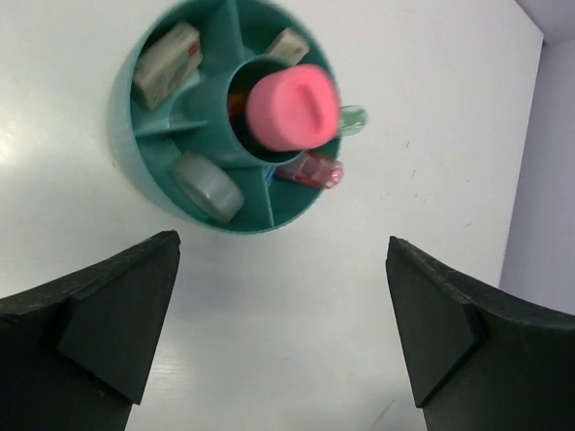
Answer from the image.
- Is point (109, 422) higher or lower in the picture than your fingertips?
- lower
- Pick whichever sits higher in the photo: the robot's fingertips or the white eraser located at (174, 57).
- the white eraser located at (174, 57)
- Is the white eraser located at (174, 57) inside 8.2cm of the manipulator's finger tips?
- nope
